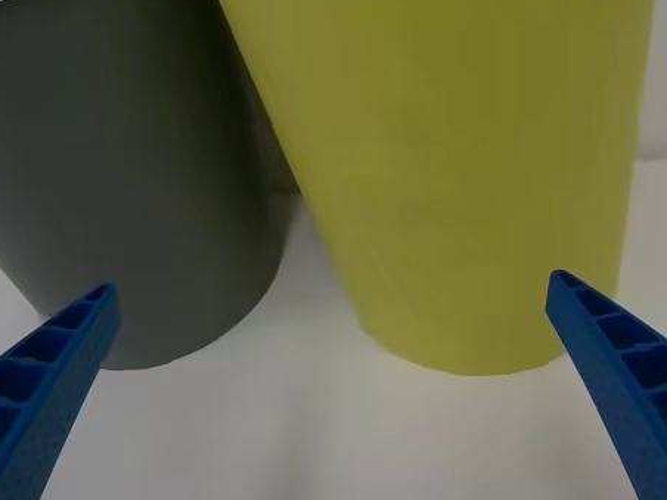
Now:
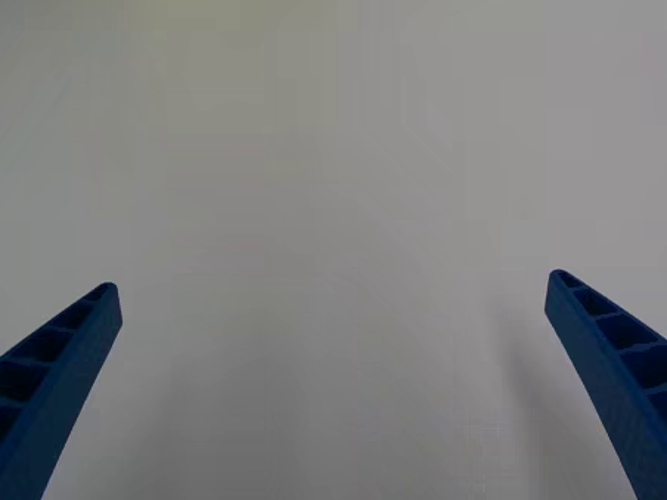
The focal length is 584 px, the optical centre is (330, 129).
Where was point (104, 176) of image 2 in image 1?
out of view
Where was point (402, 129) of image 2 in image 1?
out of view
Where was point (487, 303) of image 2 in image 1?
out of view
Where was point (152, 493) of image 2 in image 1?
out of view
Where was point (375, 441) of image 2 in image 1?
out of view
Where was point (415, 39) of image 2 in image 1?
out of view
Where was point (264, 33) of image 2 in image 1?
out of view
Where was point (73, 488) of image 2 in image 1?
out of view
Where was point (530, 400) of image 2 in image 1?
out of view
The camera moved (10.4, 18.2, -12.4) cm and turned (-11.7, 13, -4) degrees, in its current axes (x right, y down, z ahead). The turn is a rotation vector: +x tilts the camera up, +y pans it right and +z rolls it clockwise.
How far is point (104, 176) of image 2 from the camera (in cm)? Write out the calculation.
In image 1: out of view, so can't triangulate
Depth ≈ 27.4 cm
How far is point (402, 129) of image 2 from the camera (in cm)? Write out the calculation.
In image 1: out of view, so can't triangulate
Depth ≈ 29.2 cm
